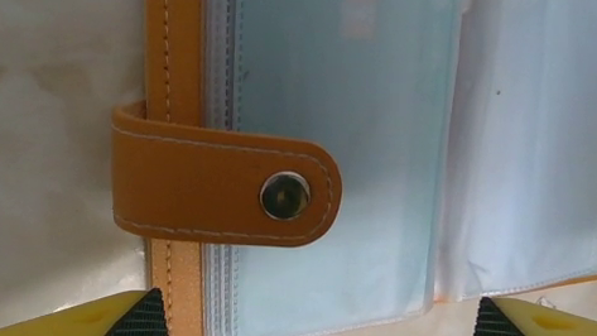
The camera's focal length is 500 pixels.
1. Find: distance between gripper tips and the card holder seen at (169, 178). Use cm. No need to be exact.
4 cm
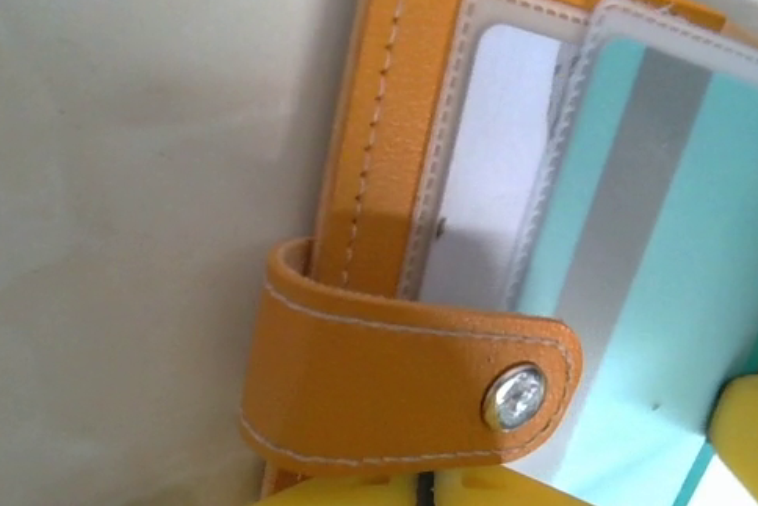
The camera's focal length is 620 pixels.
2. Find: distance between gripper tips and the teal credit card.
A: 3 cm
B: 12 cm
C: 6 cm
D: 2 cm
C
